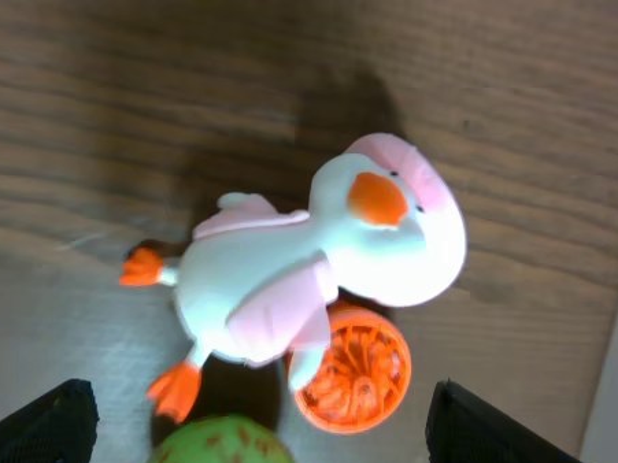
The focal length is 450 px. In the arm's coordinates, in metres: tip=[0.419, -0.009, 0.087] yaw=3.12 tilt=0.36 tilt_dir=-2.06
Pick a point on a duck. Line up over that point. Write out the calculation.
Duck: pixel (292, 269)
Spot straight below the gripper: (226, 332)
Gap right in the image ≈ 0.022 m
Gap up in the image ≈ 0.019 m
Image right, in the arm's axes = (cos(yaw), sin(yaw)) = (cos(3.12), sin(3.12)) = (-1.000, 0.022)
Image up, in the arm's axes = (-sin(yaw), cos(yaw)) = (-0.022, -1.000)
Move = gap right × image right + gap up × image up = 0.022 × (-1.000, 0.022) + 0.019 × (-0.022, -1.000) = (-0.022, -0.019) m
Goal = tip + move = (0.419, -0.009) + (-0.022, -0.019) = (0.397, -0.028) m
Distance to move = √((-0.022)² + (-0.019)²) = 0.029 m
Lined up already (within 0.02 m)? 0.029 ≥ 0.02, so no
